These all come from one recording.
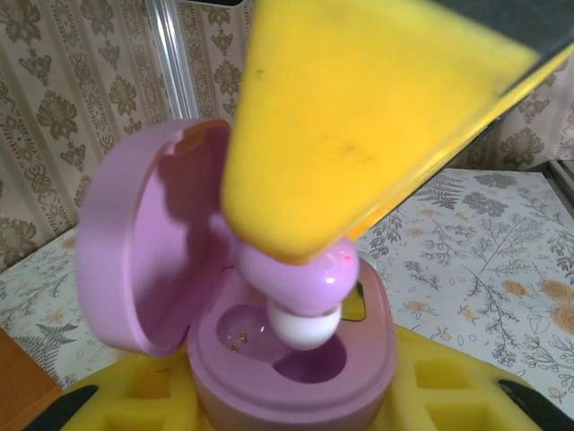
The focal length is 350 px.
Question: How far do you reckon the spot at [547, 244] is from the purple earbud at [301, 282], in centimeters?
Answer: 47.0

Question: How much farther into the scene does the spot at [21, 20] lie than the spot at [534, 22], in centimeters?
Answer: 43.5

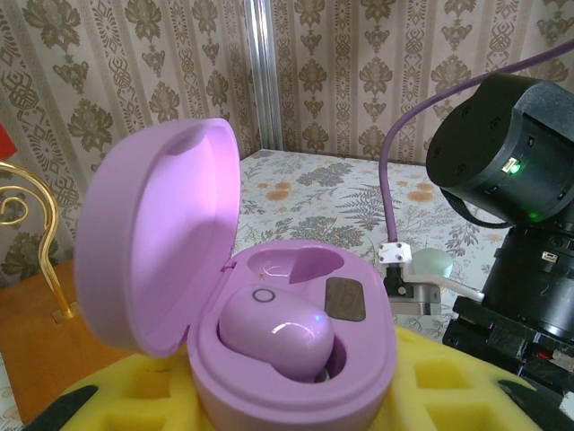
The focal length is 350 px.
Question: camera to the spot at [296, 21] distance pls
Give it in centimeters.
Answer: 72.8

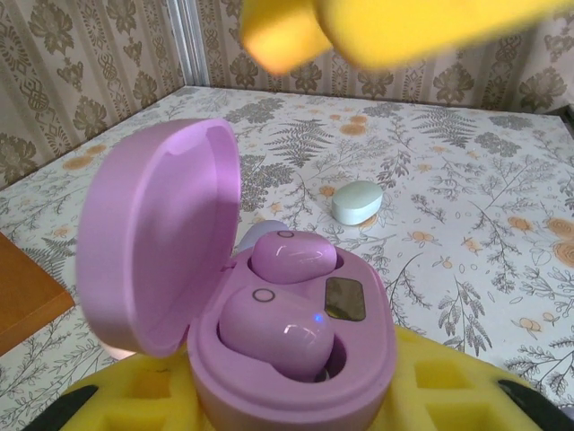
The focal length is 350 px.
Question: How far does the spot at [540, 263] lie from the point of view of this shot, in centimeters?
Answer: 31.0

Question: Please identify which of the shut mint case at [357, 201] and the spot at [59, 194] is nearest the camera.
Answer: shut mint case at [357, 201]

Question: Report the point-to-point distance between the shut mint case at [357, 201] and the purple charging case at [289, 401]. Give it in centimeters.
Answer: 31.4

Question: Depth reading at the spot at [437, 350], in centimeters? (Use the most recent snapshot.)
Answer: 7.0

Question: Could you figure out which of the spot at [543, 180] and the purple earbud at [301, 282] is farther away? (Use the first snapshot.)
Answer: spot at [543, 180]

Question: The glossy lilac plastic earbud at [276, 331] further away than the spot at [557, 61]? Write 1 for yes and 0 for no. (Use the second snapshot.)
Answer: 0

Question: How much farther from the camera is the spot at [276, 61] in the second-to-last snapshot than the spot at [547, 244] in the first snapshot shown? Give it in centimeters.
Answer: 38.2

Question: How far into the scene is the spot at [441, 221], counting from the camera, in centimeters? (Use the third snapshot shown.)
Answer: 36.1

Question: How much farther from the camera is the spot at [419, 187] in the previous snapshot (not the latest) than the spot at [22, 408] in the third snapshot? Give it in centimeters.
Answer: 37.0

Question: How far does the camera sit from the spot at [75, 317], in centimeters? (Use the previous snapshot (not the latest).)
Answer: 35.6

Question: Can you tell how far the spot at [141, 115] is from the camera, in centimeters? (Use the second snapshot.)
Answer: 56.5

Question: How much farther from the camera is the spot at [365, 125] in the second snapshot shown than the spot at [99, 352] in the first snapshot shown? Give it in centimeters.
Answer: 43.2

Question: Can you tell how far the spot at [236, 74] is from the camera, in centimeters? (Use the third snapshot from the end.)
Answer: 72.2

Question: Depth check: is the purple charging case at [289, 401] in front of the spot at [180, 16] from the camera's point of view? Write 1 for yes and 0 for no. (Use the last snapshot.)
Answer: 1

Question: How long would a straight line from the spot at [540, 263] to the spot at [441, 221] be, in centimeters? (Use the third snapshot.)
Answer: 9.2

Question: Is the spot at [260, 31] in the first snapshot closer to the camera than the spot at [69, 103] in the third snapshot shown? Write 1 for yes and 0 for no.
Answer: 1

